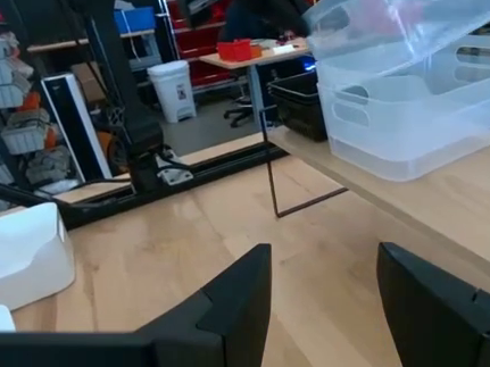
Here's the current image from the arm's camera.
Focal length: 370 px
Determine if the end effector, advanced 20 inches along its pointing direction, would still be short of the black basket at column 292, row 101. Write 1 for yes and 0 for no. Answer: 0
